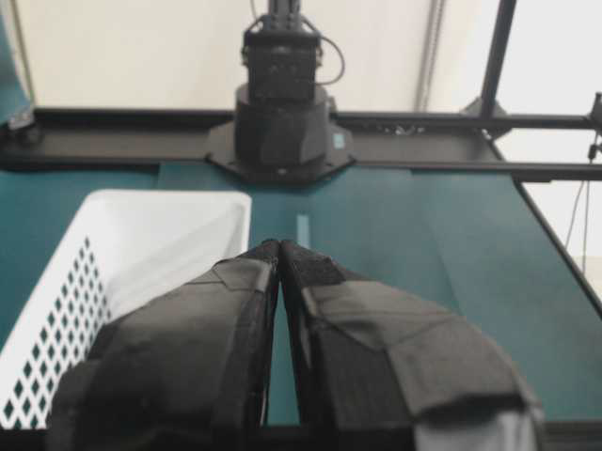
The distance between the camera and the basket @ (142,253) comes out to 55 centimeters.
The picture puts pixel (153,280) at a depth of 57 centimeters.
The scene depth at pixel (71,14) is 137 centimeters.
As for pixel (85,242) and pixel (14,305), the farther away is pixel (14,305).
Pixel (233,55) sits 142 centimeters from the camera.
Pixel (472,233) is at a depth of 74 centimeters.
The distance from the camera to pixel (102,96) is 148 centimeters.
A straight line from pixel (71,14) to the basket @ (142,253) would be 103 centimeters long.
